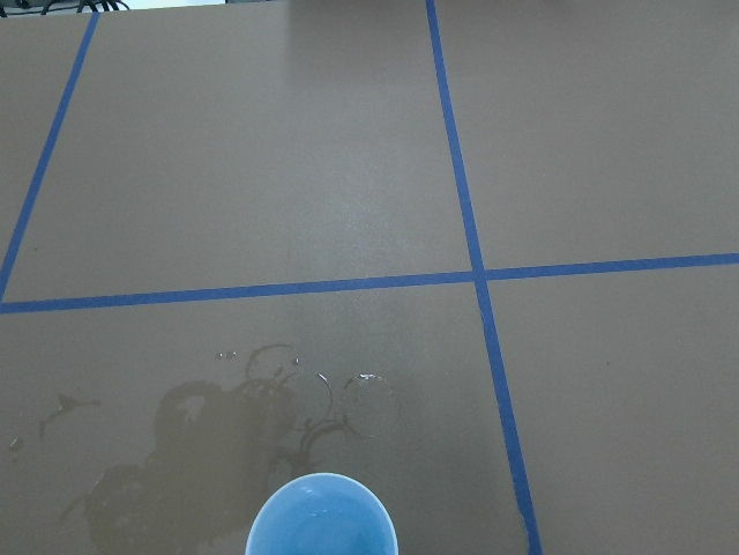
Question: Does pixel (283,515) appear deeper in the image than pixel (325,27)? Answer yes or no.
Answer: No.

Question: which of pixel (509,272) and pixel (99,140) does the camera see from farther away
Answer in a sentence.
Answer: The farther one is pixel (99,140).

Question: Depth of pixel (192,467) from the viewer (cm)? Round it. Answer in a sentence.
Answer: It's 37 cm away.

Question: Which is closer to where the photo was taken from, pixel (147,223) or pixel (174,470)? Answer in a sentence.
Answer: Pixel (174,470) is nearer the lens.

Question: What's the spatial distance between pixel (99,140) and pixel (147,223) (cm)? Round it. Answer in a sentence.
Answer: They're about 12 cm apart.

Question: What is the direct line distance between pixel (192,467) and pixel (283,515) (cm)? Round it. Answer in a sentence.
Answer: My estimate is 10 cm.

